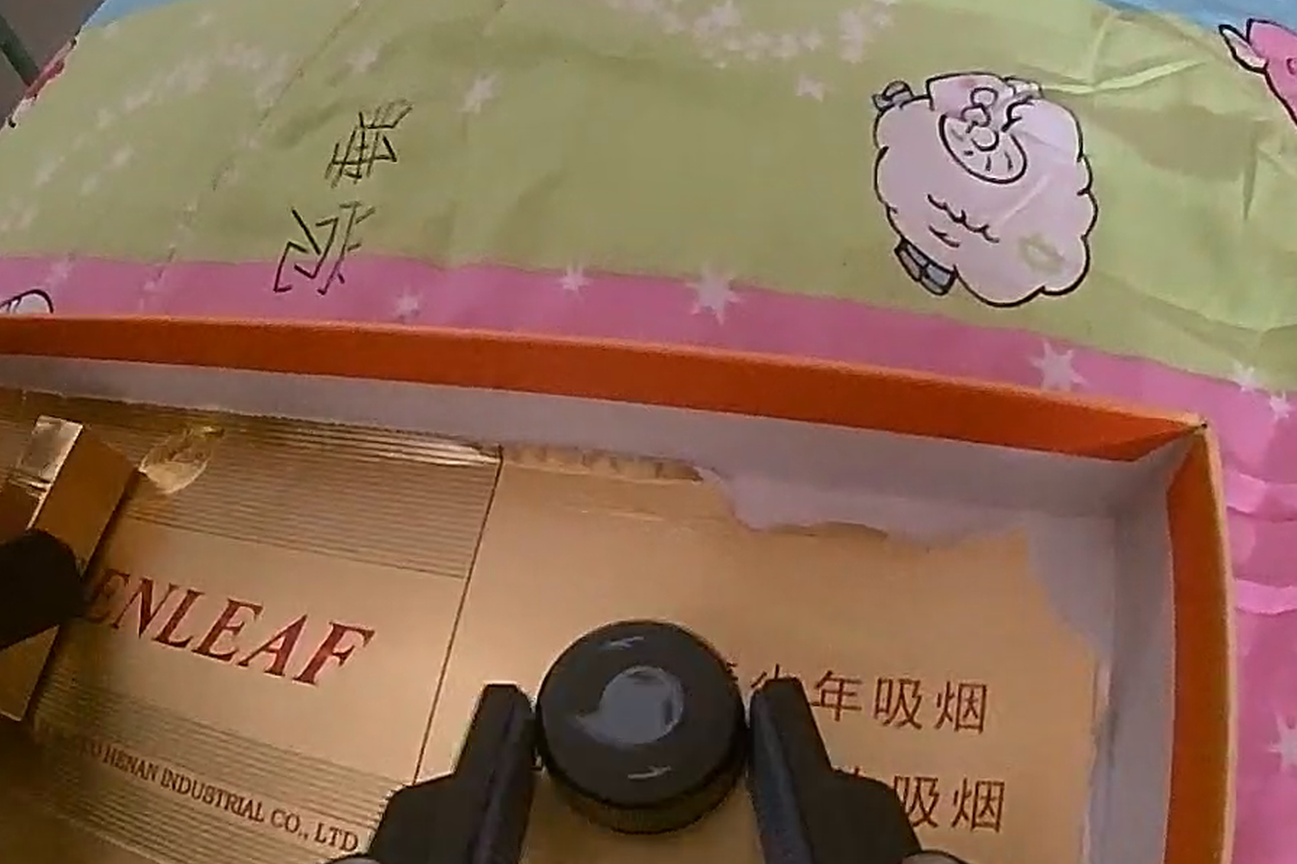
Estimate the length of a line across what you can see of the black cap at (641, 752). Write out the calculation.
Actual size ≈ 3.0 cm
Opposite edges: (641, 621), (641, 831)
Size in the image = 831 - 621 = 210 px
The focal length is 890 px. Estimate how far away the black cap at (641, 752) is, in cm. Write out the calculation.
Distance from the camera = focal length · actual size / size in the image = 890 · 3.0 / 210 = 12.7 cm
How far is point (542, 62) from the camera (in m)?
0.206
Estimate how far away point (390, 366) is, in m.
0.138
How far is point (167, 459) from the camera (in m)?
0.164
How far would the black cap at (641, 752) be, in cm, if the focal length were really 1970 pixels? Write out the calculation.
Distance from the camera = focal length · actual size / size in the image = 1970 · 3.0 / 210 = 28.1 cm
